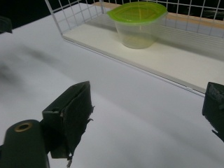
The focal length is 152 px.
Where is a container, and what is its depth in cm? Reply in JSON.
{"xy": [138, 24], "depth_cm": 25.1}
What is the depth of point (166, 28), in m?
0.36
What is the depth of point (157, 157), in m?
0.17
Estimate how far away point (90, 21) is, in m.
0.43
